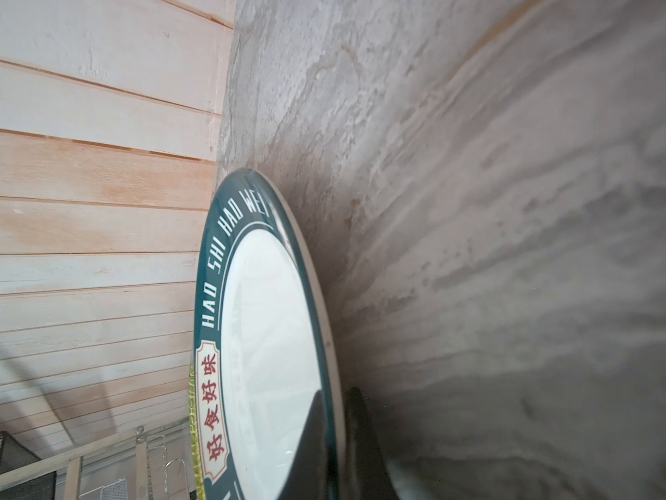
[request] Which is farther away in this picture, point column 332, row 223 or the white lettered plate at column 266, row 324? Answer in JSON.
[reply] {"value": "white lettered plate at column 266, row 324"}
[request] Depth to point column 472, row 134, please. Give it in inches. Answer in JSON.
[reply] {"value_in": 2.5}
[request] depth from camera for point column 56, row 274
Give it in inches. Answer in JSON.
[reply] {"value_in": 13.3}
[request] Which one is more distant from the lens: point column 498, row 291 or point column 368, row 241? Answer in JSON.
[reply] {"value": "point column 368, row 241"}
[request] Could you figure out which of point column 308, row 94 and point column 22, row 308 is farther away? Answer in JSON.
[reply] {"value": "point column 22, row 308"}
